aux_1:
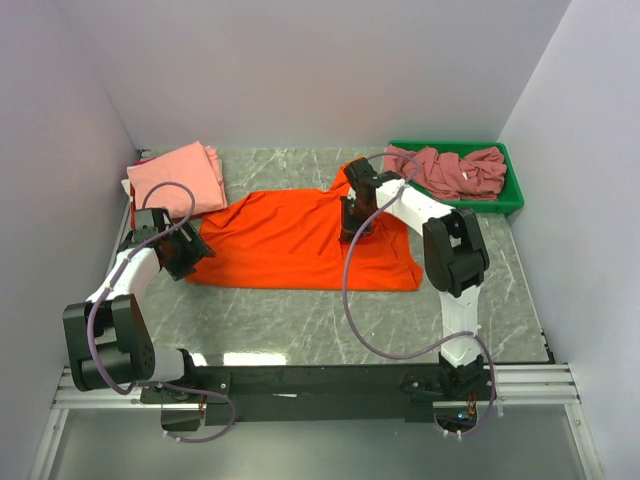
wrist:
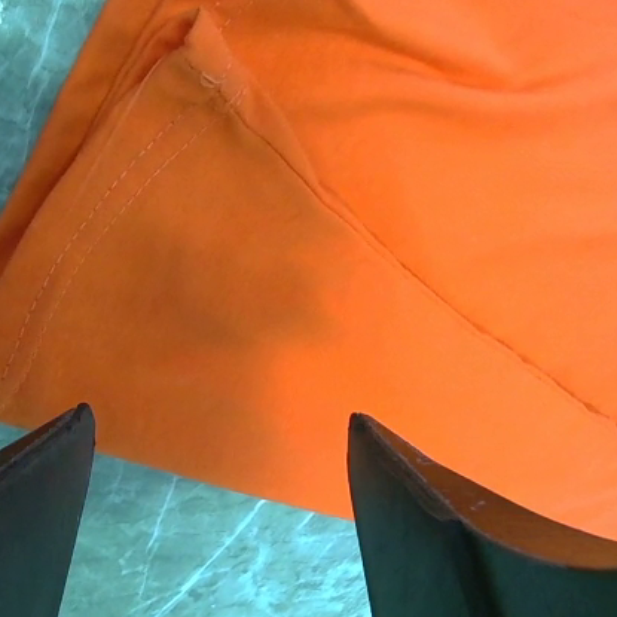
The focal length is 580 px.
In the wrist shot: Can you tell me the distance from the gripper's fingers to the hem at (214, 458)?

7.6 centimeters

